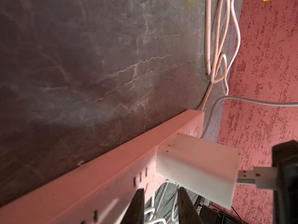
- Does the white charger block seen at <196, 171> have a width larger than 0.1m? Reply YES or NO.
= NO
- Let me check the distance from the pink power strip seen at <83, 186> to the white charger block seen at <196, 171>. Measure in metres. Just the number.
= 0.069
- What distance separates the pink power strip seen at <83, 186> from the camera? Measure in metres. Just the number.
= 0.073
